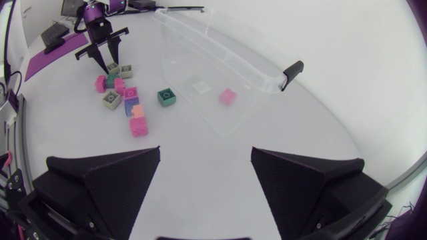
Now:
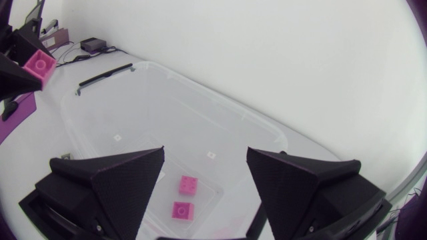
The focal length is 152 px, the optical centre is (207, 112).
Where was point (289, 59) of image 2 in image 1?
[312, 34]
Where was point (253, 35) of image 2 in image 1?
[286, 11]
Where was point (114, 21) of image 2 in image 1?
out of view
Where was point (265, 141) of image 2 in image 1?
[289, 63]
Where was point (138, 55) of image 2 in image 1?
[186, 16]
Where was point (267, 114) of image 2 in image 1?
hidden
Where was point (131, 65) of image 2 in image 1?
[203, 7]
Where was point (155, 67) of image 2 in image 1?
[219, 13]
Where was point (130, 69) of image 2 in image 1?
[200, 11]
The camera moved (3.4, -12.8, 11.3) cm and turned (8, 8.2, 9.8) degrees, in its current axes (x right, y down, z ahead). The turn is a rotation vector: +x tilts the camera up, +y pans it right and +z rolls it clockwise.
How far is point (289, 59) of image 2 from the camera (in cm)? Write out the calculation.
Match in image 1: (312, 34)
Lens distortion: too large to triangulate
Estimated depth ≈ 39.7 cm
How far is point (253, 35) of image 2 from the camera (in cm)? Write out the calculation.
Match in image 1: (286, 11)
Lens distortion: too large to triangulate
Estimated depth ≈ 41.5 cm
